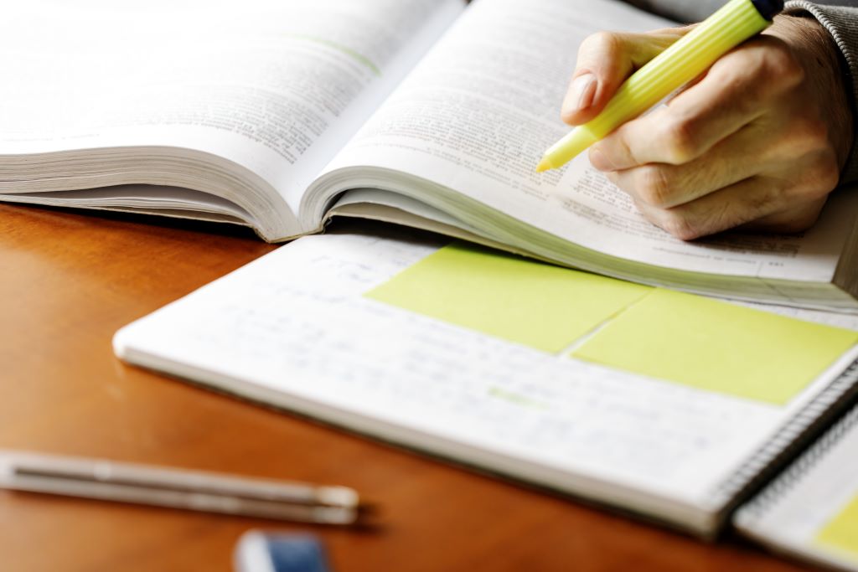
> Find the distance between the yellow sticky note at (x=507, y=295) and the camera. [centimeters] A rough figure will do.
About 44 centimeters.
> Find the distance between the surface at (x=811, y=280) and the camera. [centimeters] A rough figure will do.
About 43 centimeters.
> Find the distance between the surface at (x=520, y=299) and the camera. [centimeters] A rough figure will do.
About 44 centimeters.
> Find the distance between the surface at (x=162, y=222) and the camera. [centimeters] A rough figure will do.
About 51 centimeters.
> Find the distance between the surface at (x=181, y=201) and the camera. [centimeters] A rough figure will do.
About 49 centimeters.
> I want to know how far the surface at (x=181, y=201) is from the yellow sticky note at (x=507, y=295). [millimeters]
About 127 millimeters.
